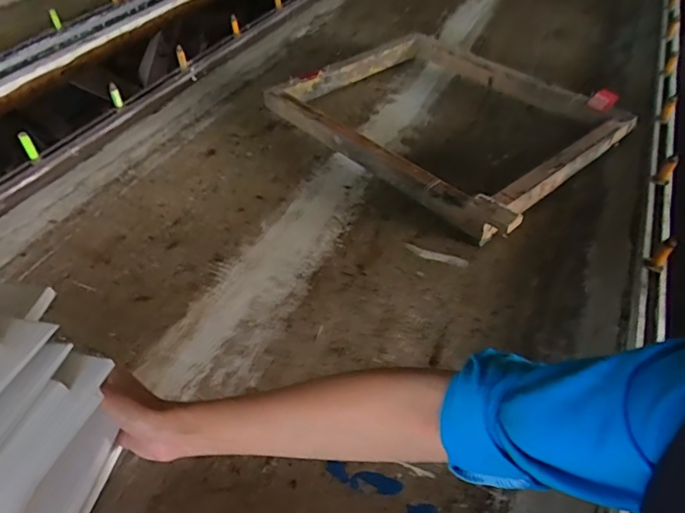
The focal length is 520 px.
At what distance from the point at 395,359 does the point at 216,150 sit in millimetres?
524

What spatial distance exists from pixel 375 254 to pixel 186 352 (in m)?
0.274

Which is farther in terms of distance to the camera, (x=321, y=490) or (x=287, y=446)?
(x=321, y=490)

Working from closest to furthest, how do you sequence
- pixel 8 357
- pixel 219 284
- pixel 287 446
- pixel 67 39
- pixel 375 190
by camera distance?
pixel 8 357, pixel 287 446, pixel 219 284, pixel 375 190, pixel 67 39

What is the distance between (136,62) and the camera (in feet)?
4.695

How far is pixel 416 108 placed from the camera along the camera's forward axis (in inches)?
39.11

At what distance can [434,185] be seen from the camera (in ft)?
2.409

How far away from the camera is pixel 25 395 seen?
0.315 metres

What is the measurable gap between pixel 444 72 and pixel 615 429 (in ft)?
3.283

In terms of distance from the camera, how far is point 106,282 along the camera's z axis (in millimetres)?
670

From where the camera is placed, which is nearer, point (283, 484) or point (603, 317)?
point (283, 484)

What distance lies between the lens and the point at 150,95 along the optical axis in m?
0.993

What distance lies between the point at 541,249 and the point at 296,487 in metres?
0.451

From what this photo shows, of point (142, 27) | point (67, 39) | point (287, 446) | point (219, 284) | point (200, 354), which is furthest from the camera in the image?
point (142, 27)

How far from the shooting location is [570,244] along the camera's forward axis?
718 millimetres

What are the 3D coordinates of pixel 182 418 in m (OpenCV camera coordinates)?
(-0.130, 0.131, 0.419)

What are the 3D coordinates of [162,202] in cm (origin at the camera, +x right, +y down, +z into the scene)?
(-27.6, -8.4, 79.3)

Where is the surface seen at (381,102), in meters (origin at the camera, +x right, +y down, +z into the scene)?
(0.077, -0.304, 1.016)

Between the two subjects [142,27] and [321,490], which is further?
[142,27]

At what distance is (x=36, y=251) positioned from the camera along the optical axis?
71.4cm

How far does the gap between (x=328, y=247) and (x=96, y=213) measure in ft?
1.172

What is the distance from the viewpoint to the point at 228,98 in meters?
1.019

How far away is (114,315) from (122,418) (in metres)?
0.238
